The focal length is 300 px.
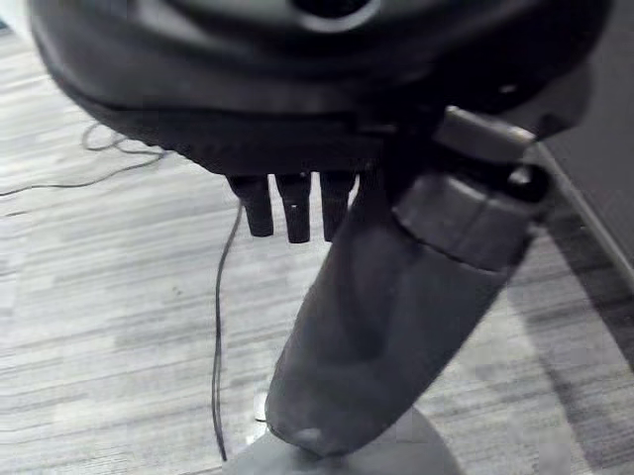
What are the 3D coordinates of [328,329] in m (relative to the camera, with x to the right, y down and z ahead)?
(0.000, 0.024, 0.090)

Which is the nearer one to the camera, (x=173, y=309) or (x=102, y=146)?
(x=173, y=309)

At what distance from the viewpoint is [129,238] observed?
737mm

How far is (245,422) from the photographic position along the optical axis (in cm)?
54.1

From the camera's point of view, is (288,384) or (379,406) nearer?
(379,406)

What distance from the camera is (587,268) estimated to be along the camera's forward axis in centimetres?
63.4

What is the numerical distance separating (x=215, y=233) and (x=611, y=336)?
86.2 centimetres

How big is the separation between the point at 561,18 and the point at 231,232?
736mm

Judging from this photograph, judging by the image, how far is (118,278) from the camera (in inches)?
27.13

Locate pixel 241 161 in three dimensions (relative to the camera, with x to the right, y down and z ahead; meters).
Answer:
(-0.022, -0.022, 0.075)

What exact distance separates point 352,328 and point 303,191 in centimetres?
6.3

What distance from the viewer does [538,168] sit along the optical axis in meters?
0.054

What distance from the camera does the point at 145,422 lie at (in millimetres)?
551

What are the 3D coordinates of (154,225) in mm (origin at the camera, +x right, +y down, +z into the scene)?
(-439, -61, 752)

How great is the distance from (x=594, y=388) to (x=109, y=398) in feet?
2.963

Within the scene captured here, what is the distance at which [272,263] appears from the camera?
0.681 meters

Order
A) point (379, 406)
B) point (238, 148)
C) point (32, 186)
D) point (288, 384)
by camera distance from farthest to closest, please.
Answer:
point (32, 186), point (288, 384), point (379, 406), point (238, 148)

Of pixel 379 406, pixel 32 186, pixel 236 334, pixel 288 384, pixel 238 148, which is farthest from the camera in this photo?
pixel 32 186

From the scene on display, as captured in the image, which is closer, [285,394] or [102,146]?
[285,394]

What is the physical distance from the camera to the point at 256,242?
70.8cm

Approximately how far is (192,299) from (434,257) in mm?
681

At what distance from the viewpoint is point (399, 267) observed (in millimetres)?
68

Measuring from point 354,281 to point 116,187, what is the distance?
3.142 ft
